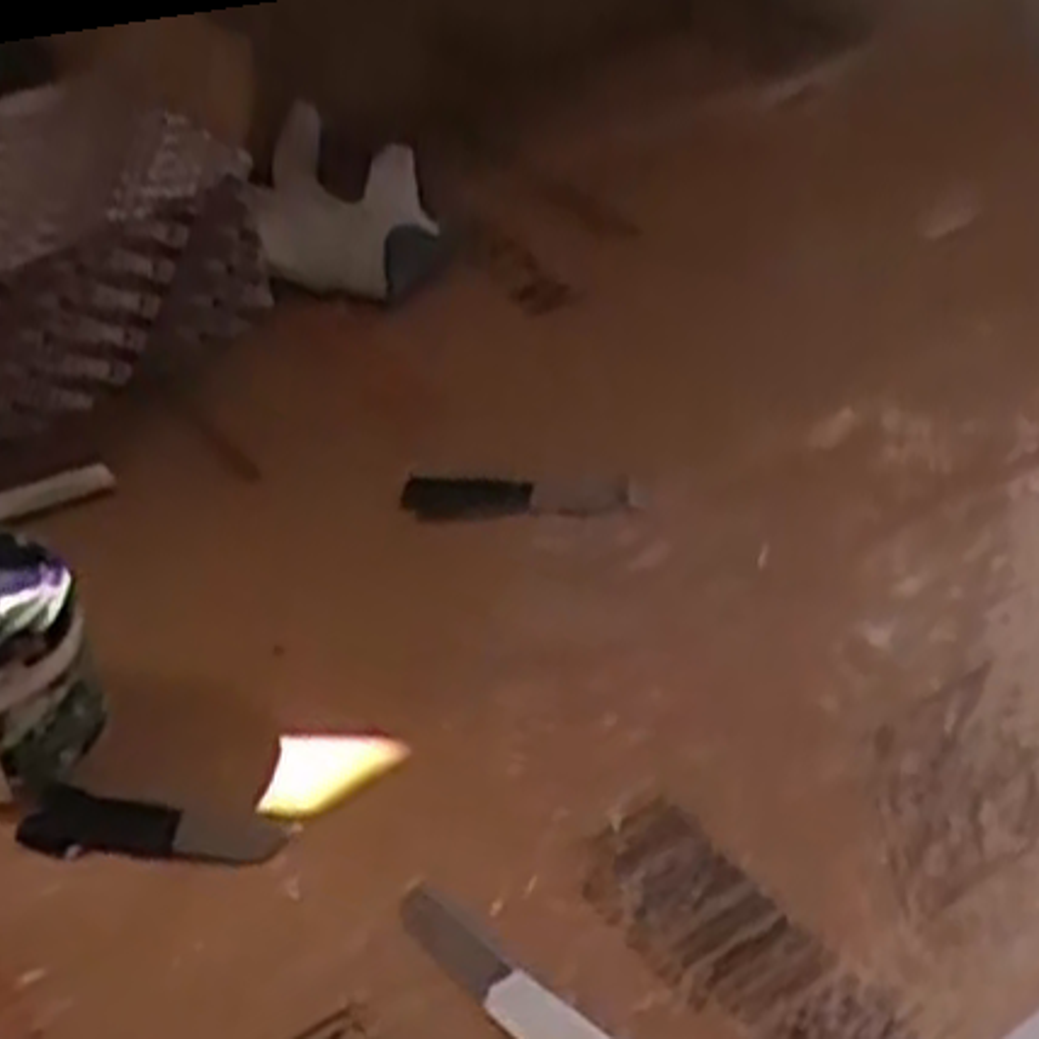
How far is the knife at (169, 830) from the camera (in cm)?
69.0
